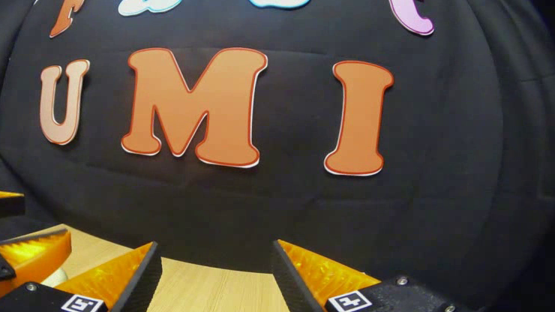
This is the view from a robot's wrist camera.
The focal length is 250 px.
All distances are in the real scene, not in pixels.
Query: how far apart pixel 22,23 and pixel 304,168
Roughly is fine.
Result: ~133 cm
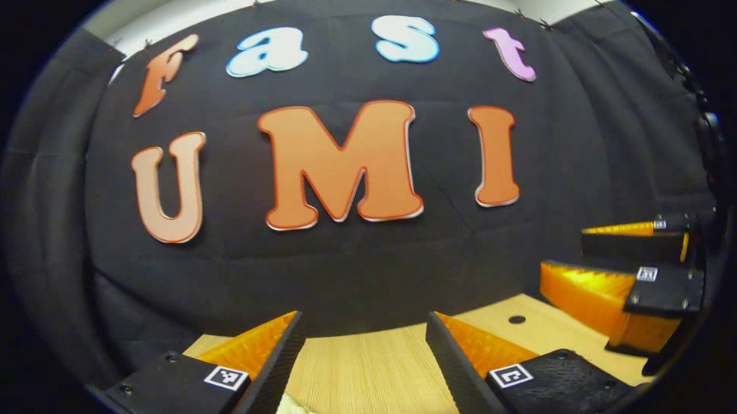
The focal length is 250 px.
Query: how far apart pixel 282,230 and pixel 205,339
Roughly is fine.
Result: ~53 cm
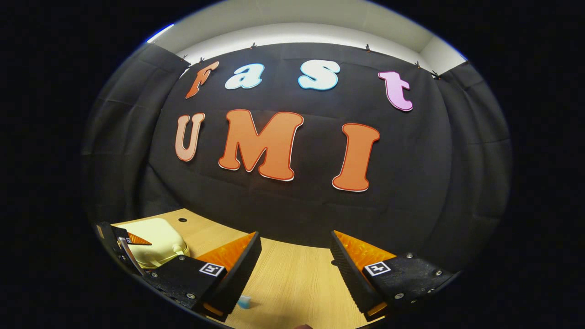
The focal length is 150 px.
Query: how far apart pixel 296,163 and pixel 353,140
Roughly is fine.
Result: ~23 cm
